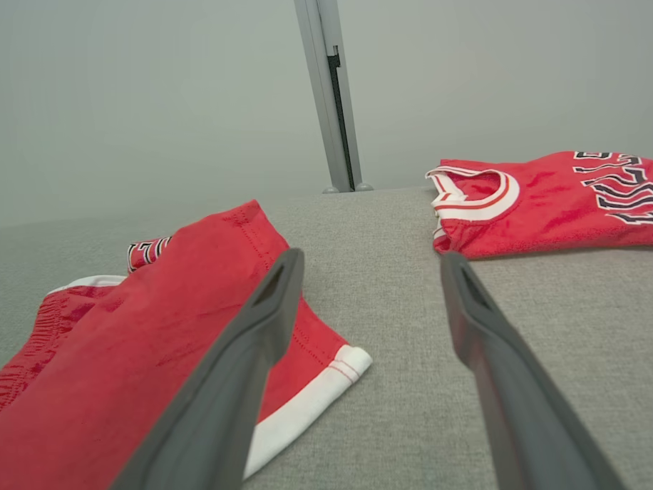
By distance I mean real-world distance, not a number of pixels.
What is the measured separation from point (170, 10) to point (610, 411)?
2.563ft

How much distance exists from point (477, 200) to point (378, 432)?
21.7 cm

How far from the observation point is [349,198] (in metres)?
0.414

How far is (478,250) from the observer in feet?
0.840

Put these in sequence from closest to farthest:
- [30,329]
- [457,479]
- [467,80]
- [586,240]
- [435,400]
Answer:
[457,479] → [435,400] → [586,240] → [30,329] → [467,80]

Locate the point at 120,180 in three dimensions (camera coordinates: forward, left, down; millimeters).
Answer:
(836, 451, -143)

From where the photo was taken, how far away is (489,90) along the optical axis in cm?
58.1

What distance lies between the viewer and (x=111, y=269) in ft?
1.177

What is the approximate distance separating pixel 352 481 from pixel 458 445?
52 mm

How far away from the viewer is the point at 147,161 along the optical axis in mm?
793

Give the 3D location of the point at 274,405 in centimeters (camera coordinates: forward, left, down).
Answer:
(19.3, 2.7, 8.5)

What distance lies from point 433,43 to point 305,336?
55.5 cm

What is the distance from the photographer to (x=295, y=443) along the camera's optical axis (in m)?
0.178

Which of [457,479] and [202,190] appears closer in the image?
[457,479]

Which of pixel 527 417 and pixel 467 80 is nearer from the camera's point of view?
pixel 527 417

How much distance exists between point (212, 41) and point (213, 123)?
0.143 m

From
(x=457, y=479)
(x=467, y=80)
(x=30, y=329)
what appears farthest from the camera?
(x=467, y=80)

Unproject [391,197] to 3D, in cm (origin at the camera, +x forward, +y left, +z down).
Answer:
(39.7, -7.5, -5.5)

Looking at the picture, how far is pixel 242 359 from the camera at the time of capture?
0.074 meters

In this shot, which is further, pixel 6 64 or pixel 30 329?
pixel 6 64

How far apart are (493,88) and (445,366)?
56.5 centimetres

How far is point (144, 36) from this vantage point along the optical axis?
2.141 ft

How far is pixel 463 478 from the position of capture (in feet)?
0.485
